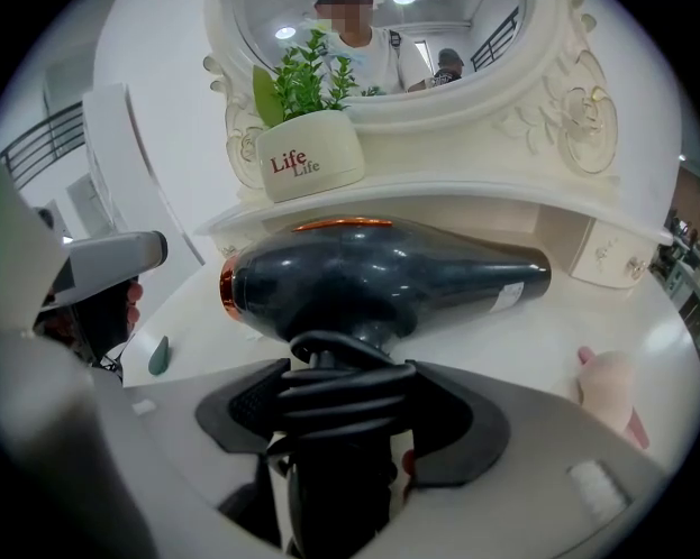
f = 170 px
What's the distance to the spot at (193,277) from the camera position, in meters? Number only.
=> 0.327
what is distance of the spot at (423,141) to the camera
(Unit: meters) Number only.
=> 0.169
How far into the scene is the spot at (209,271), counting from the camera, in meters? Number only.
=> 0.322
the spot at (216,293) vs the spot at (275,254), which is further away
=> spot at (216,293)
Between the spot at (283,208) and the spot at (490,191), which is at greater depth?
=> spot at (283,208)
